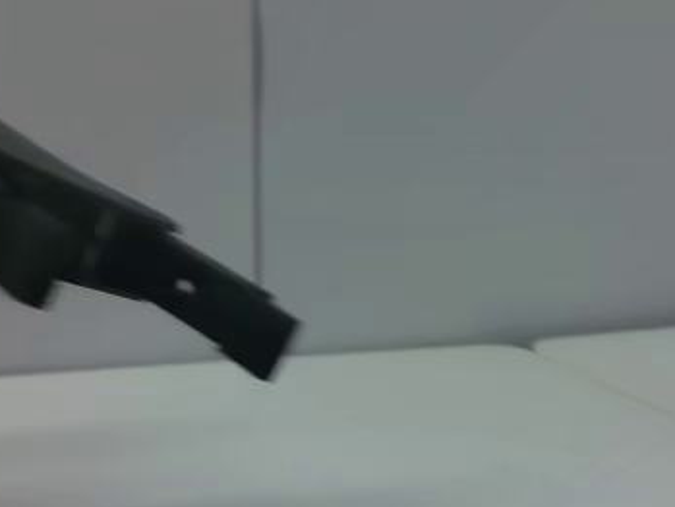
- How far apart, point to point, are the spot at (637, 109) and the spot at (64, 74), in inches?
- Approximately 17.4 inches
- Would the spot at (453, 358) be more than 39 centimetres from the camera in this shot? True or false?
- True
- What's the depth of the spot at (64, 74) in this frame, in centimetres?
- Approximately 76.9 centimetres
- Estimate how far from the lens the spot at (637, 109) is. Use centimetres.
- Approximately 93.1 centimetres
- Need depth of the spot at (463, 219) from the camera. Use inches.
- Approximately 35.1 inches
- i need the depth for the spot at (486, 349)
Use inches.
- Approximately 34.9 inches
